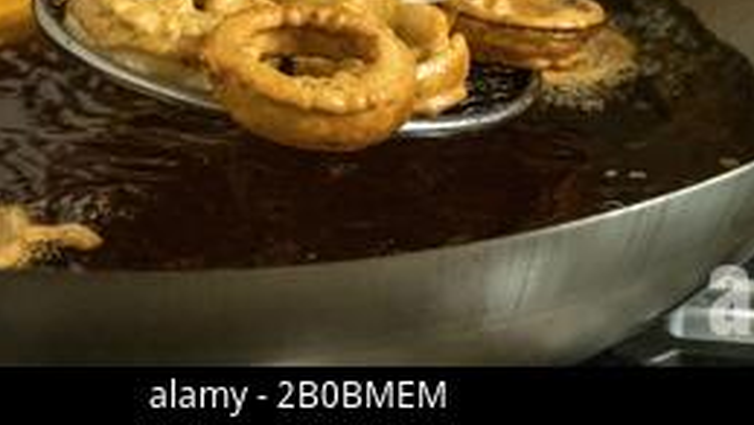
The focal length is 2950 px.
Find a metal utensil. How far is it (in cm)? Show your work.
Position in the image: (464, 120)
Edges: (45, 33), (516, 114)
Size in the image = sqrt((516 - 45)**2 + (114 - 33)**2) = 478 px
Real size ~ 14.0 cm
Depth = focal length * real size / size in the image = 2950 * 14.0 / 478 = 86.4 cm
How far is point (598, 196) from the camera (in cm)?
82.3
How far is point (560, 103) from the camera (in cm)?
86.8
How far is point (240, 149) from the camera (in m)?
0.834
